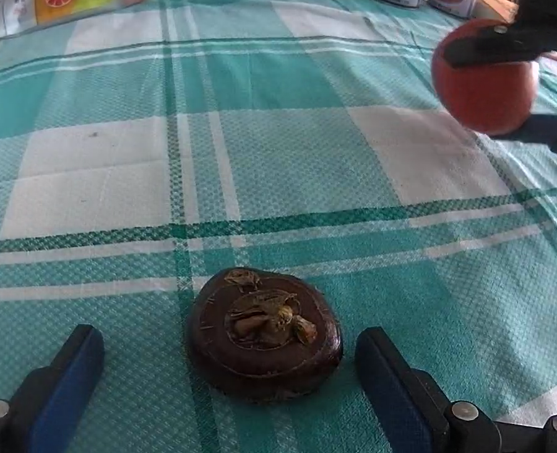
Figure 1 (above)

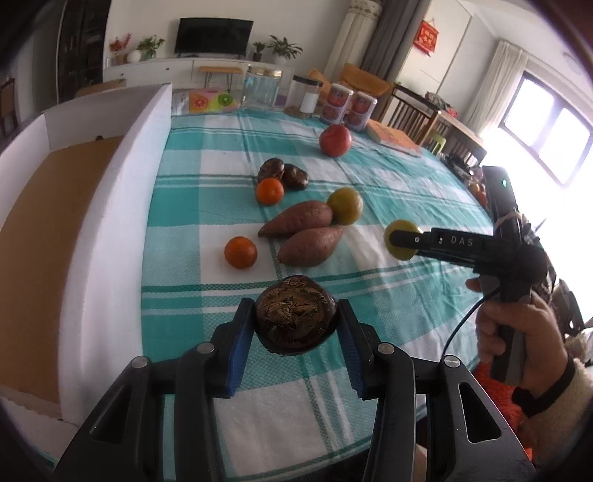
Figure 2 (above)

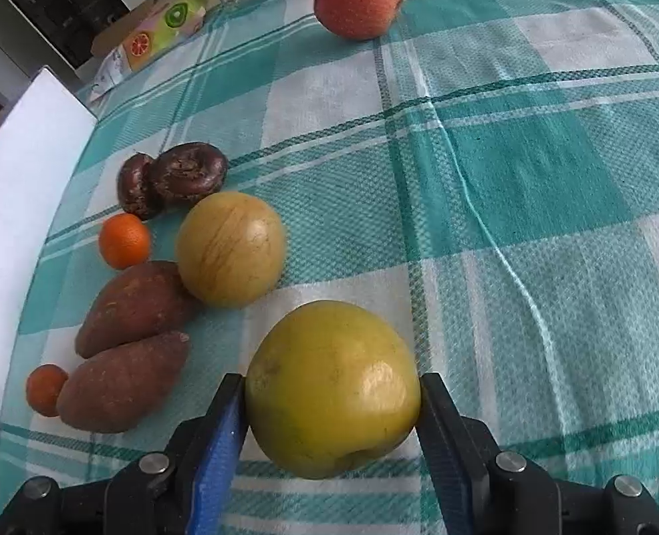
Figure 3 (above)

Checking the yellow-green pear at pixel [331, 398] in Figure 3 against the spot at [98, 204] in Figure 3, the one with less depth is the yellow-green pear at pixel [331, 398] in Figure 3.
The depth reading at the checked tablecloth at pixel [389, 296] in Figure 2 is 25.0 centimetres.
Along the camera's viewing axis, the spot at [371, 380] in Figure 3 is 9.5 centimetres out.
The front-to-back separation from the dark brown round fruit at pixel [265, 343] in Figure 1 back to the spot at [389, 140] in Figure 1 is 9.6 centimetres.
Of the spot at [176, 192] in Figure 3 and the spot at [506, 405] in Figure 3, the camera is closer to the spot at [506, 405] in Figure 3.
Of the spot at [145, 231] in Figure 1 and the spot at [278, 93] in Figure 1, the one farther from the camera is the spot at [278, 93] in Figure 1.
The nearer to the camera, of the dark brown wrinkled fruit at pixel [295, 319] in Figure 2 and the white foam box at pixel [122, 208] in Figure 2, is the dark brown wrinkled fruit.
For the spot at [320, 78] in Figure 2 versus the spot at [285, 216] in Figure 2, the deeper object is the spot at [320, 78] in Figure 2.
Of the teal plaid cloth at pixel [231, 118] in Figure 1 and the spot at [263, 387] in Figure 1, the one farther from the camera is the teal plaid cloth at pixel [231, 118] in Figure 1.
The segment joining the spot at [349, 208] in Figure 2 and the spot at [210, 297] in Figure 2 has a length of 19.2 centimetres.
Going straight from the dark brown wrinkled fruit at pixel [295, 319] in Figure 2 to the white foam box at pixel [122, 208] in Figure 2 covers 14.9 centimetres.
